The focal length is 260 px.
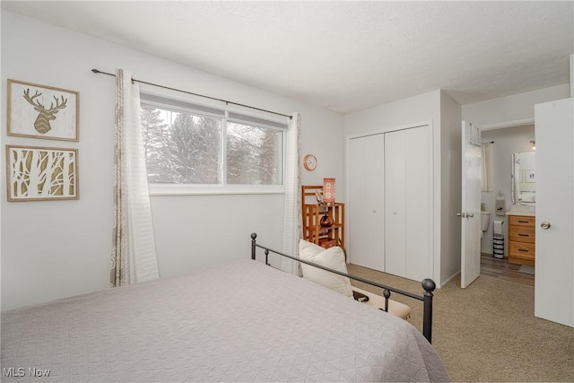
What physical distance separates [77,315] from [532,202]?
6323 mm

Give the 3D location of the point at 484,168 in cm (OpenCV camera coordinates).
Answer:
(385, -45, 497)

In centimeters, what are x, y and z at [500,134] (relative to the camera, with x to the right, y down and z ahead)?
(407, -107, 485)

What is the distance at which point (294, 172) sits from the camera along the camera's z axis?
3.43 m

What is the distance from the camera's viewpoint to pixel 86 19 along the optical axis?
74.8 inches

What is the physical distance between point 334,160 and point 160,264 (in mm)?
2944

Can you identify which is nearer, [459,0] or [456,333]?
[459,0]

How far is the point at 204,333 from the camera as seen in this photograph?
1199 mm

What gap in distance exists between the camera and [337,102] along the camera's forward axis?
3809 millimetres

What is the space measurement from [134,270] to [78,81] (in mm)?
1613

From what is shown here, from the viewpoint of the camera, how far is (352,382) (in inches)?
35.1

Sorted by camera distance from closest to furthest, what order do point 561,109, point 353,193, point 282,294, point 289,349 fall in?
point 289,349 → point 282,294 → point 561,109 → point 353,193

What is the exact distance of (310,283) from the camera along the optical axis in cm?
175

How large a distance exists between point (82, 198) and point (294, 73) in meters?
2.34

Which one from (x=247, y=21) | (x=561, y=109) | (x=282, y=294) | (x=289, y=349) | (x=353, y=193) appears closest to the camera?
(x=289, y=349)

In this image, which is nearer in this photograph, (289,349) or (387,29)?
(289,349)

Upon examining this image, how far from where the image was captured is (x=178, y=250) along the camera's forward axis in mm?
2529

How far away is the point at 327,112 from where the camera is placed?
415cm

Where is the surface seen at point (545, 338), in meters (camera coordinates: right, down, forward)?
(2.20, 1.25, 2.17)

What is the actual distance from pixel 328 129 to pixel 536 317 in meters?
3.30

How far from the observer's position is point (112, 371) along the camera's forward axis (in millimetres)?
953

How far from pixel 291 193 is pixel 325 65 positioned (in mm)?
1575

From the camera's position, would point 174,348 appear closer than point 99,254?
Yes
